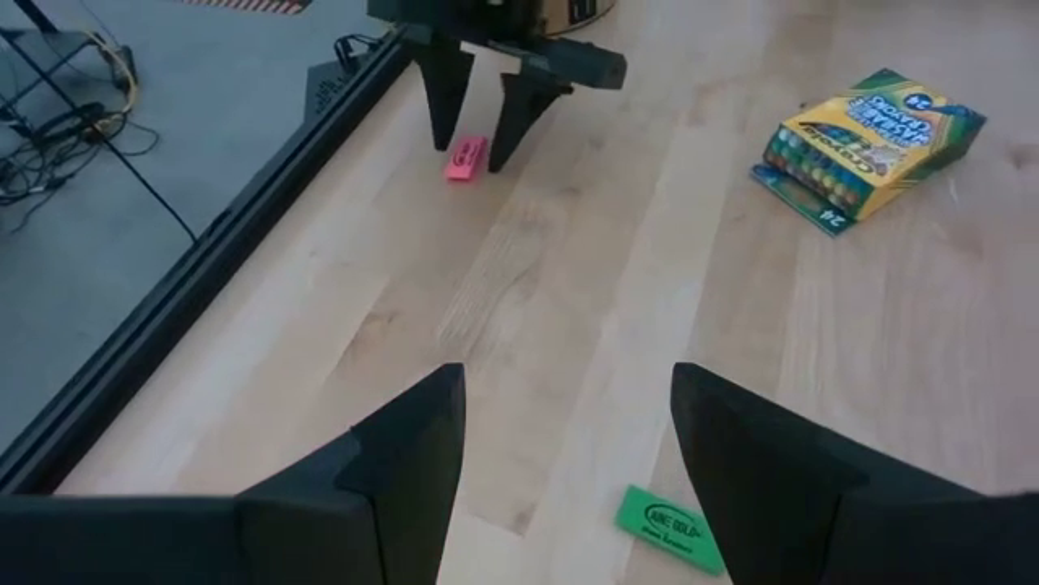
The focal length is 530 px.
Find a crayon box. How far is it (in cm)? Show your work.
Position in the image: (864, 145)
Edges: (782, 197), (940, 95)
Size in pixels = √((940 − 782)² + (197 − 95)²) = 188 px
True size ≈ 11.8 cm
Depth = focal length × true size / size in pixels = 530 × 11.8 / 188 = 33.3 cm
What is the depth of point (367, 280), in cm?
34.4
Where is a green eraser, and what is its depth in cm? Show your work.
Position in the image: (666, 525)
Edges: (665, 549), (685, 511)
Size in pixels = √((685 − 665)² + (549 − 511)²) = 43 px
True size ≈ 1.8 cm
Depth = focal length × true size / size in pixels = 530 × 1.8 / 43 = 22.2 cm
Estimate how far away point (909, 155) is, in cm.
30.8
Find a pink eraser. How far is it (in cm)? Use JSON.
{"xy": [460, 171], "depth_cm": 38.2}
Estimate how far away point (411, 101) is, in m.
0.449
